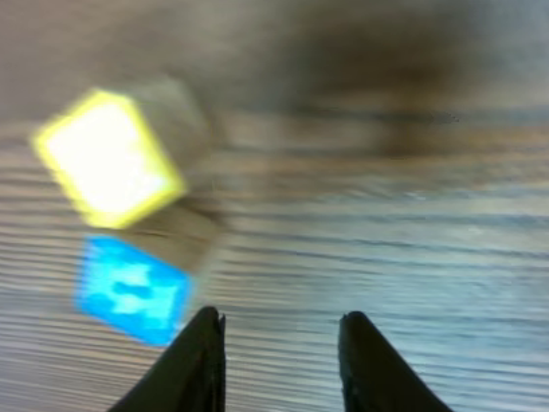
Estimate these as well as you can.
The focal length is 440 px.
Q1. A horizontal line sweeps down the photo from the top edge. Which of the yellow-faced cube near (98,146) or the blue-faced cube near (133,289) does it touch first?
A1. the yellow-faced cube

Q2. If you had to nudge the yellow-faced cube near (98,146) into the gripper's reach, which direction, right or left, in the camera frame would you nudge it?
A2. right

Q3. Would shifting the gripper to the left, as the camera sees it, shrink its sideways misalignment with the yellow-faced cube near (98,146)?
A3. yes

